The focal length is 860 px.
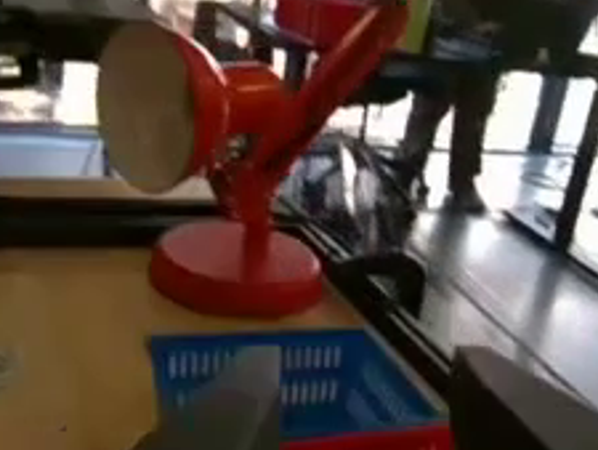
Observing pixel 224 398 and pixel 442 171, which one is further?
pixel 442 171

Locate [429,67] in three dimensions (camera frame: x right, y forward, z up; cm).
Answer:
(41.1, 274.0, 49.5)

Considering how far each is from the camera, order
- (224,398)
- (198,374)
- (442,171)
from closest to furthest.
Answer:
(224,398) < (198,374) < (442,171)

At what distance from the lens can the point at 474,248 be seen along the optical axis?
3363 millimetres

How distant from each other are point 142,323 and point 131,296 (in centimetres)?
4.4

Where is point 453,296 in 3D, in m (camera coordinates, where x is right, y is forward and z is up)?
(0.514, 2.896, -0.240)

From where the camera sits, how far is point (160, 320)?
66.8 cm

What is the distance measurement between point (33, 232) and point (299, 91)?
0.869 ft

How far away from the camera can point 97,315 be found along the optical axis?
0.661 metres

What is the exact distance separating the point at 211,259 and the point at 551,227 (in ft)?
10.288

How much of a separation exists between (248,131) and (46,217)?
0.735ft

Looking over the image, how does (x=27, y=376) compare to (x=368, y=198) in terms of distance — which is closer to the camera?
(x=27, y=376)

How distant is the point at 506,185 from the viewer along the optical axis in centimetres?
401.6

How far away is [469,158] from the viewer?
3.777 m

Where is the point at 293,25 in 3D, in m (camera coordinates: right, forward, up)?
(-0.017, 2.587, 0.595)

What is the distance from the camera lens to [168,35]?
0.603 m

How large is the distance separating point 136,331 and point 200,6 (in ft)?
9.322

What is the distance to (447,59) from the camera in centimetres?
269.7

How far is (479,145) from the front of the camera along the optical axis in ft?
12.316

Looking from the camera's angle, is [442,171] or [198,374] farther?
[442,171]

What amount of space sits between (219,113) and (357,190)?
2.731 m

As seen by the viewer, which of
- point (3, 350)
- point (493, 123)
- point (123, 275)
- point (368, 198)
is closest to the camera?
point (3, 350)

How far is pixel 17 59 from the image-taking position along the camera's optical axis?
23.40 inches
